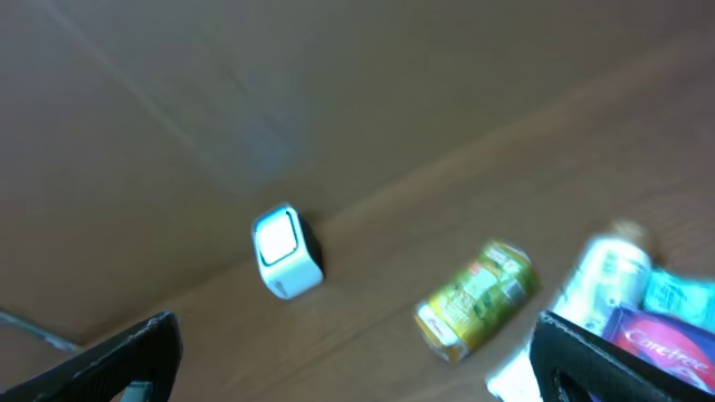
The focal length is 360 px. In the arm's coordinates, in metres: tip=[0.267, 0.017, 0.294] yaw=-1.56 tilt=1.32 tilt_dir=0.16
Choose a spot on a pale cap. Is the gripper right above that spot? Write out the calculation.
Pale cap: at (630, 232)
Spot straight below the gripper: below the picture
Gap right in the picture ≈ 0.141 m
Gap up in the picture ≈ 0.185 m
Picture right, in the arm's axes = (cos(yaw), sin(yaw)) = (cos(-1.56), sin(-1.56)) = (0.011, -1.000)
Picture up, in the arm's axes = (-sin(yaw), cos(yaw)) = (1.000, 0.011)
Move = gap right * picture right + gap up * picture up = 0.141 * (0.011, -1.000) + 0.185 * (1.000, 0.011) = (0.187, -0.139) m
Target = tip + move = (0.267, 0.017) + (0.187, -0.139) = (0.454, -0.122) m
Distance to move = sqrt(0.187^2 + (-0.139)^2) = 0.233 m
Lined up (within 0.02 m)? 0.233 >= 0.02, so no
